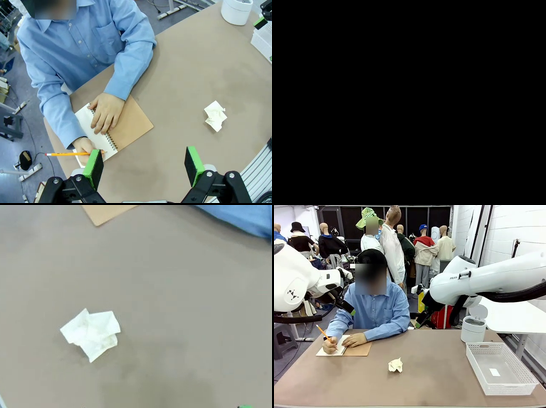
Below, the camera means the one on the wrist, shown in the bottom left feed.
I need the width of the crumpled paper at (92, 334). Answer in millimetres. 71 mm
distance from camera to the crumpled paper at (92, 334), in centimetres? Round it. 37 cm
